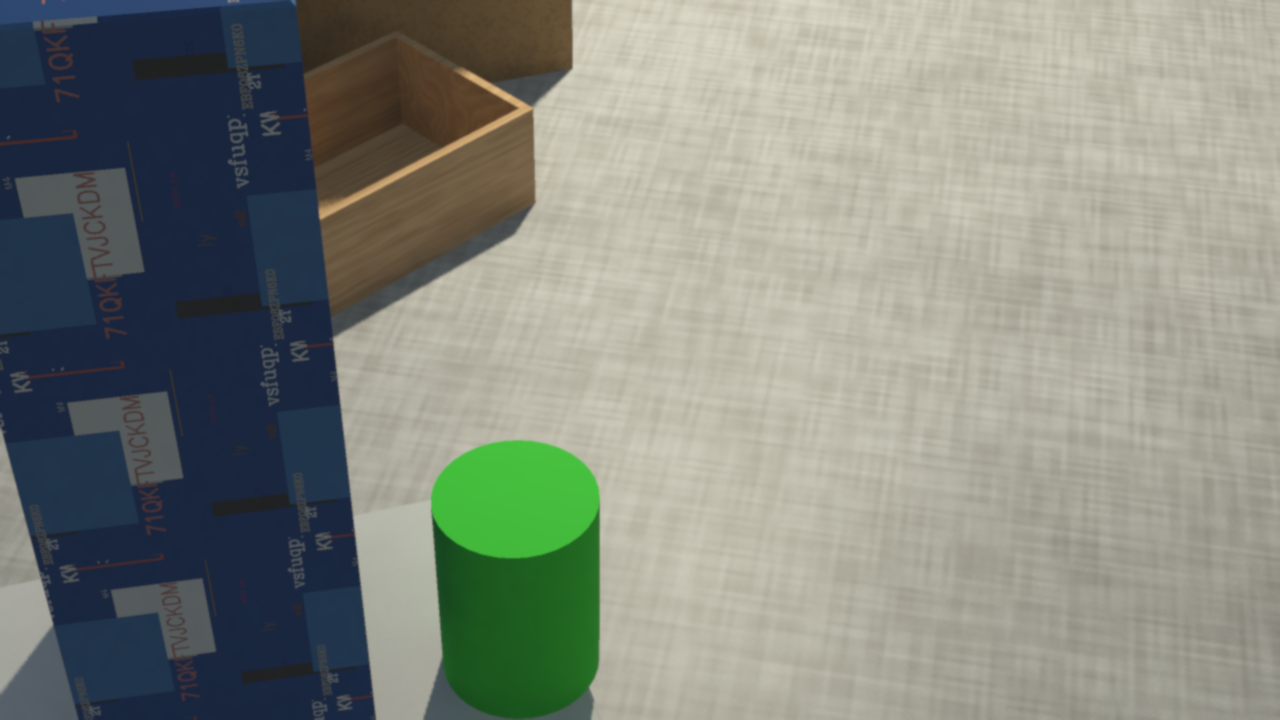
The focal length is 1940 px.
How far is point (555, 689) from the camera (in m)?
0.455
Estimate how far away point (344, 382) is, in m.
0.696
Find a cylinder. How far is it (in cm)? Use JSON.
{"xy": [518, 577], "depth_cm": 42.7}
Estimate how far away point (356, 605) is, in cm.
42.2
